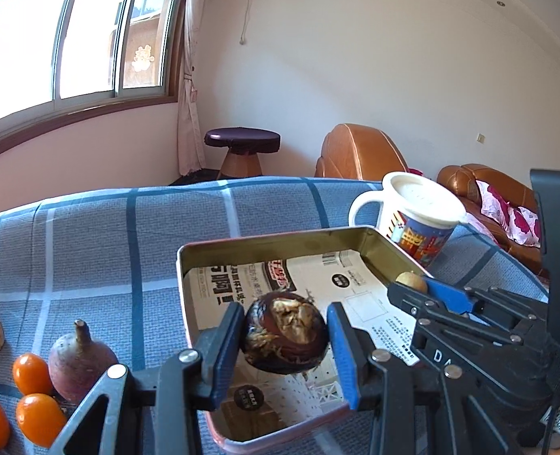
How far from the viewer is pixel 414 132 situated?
202.5cm

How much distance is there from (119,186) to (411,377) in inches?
70.25

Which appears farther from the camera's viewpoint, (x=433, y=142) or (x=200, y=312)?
(x=433, y=142)

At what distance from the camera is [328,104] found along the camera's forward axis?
2041 mm

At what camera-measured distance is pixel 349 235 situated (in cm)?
25.3

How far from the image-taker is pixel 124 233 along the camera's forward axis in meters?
0.21

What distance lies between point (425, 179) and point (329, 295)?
0.616 feet

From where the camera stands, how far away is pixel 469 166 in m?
1.93

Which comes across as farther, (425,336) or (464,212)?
(464,212)

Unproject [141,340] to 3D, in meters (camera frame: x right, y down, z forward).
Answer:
(-0.106, 0.084, 0.153)

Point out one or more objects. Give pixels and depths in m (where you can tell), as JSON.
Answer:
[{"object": "longan", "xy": [412, 282], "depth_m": 0.168}, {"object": "dark brown mangosteen", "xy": [285, 338], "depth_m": 0.096}, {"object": "reddish root", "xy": [78, 358]}, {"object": "open metal tin", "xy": [276, 243], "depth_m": 0.221}]

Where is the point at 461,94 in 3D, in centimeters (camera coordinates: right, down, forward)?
(179.6, -138.9, 172.6)

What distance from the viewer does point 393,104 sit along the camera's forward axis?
6.348 ft

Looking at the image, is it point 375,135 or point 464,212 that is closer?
point 464,212

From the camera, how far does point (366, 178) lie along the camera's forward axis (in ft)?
3.29

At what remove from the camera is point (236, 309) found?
0.11 meters

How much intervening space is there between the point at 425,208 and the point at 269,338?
20.5 centimetres

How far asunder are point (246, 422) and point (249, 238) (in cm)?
14.1
